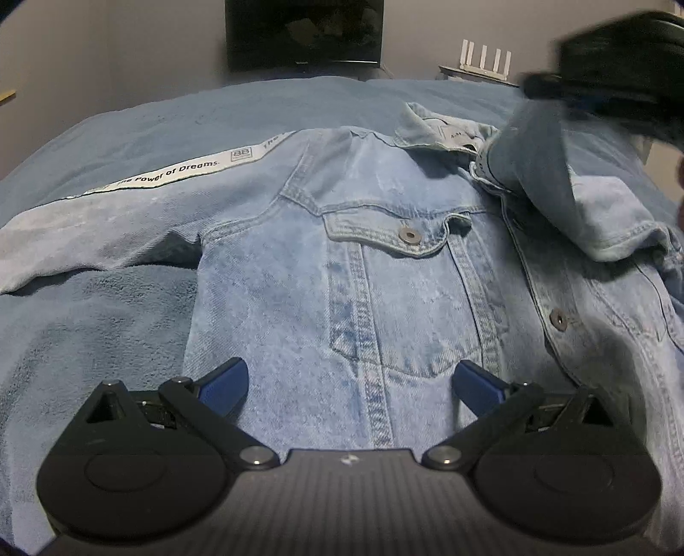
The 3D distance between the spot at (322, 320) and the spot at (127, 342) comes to 130 mm.
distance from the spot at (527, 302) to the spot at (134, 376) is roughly 263 mm
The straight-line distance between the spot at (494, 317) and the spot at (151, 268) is 242 mm.
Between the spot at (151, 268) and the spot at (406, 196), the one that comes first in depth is the spot at (151, 268).
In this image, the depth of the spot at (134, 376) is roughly 158 mm.
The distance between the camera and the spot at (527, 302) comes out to 203 mm.
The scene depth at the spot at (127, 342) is 172 mm.
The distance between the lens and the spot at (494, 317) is 191 mm.
